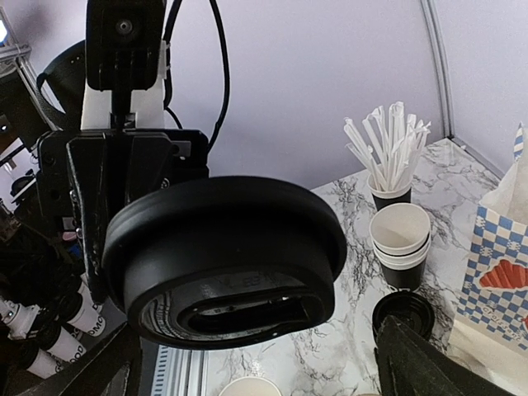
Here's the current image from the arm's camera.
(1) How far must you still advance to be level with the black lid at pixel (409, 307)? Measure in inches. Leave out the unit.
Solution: 7.4
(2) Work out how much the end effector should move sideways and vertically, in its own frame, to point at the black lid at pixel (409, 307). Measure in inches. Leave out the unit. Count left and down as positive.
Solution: (-8.8, 8.5)
